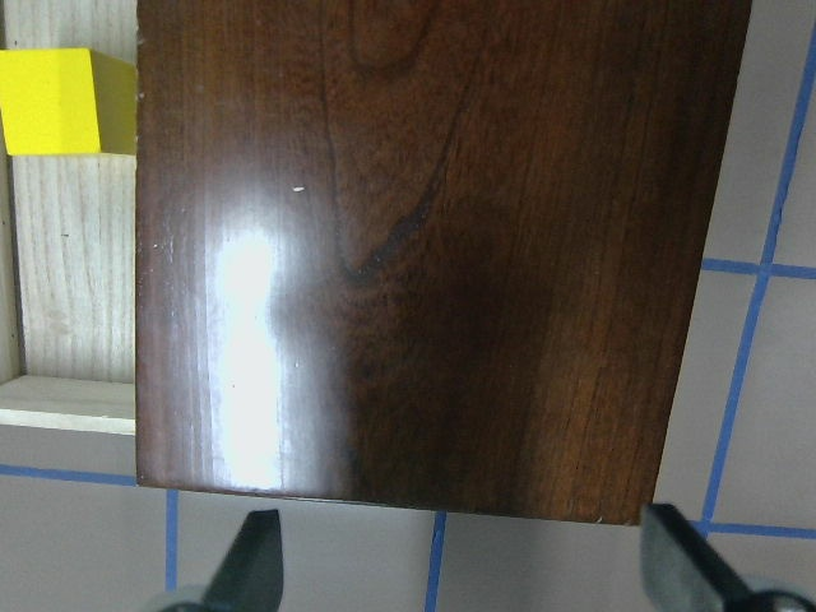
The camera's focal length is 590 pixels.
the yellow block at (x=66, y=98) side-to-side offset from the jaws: 7 inches to the left
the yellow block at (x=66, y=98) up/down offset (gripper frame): 6 inches up
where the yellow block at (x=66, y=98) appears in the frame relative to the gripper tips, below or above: above
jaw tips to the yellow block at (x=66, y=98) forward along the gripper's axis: 6 inches
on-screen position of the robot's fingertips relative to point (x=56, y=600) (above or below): above
